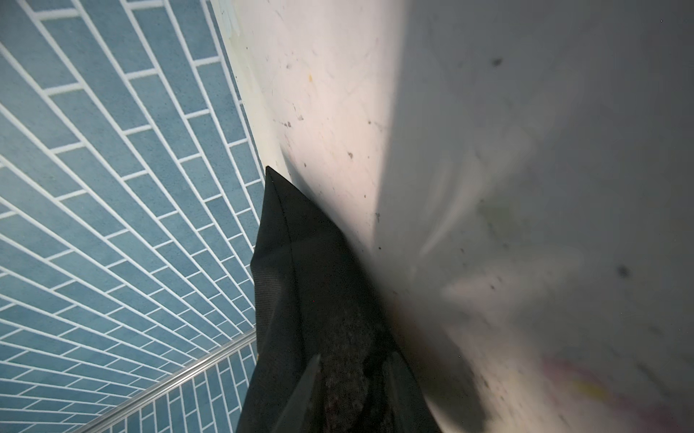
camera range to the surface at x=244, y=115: 16.6 in
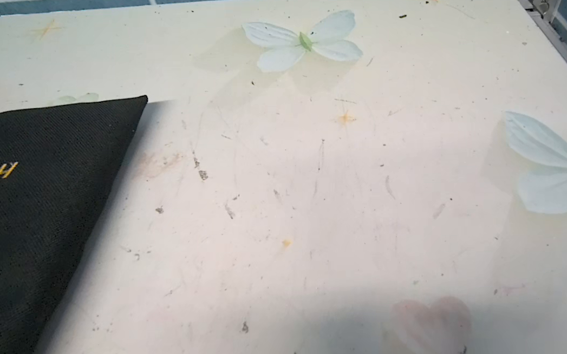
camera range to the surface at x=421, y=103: 10.5 in
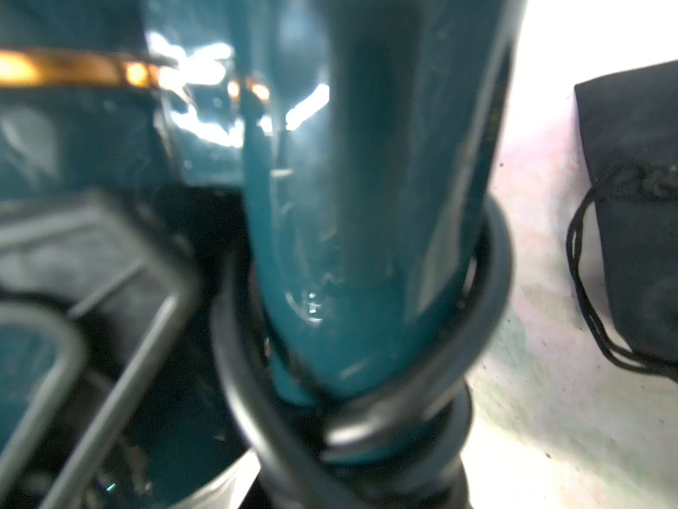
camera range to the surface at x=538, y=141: 8.6 in
